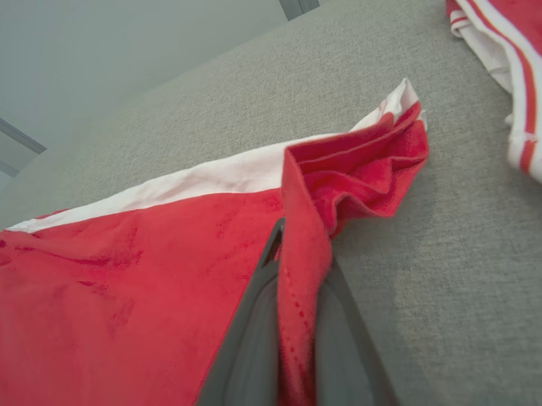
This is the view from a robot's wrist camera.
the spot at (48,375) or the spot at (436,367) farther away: the spot at (48,375)
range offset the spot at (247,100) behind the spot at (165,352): 0.099 m
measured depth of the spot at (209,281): 0.135 m
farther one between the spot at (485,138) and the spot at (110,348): the spot at (110,348)
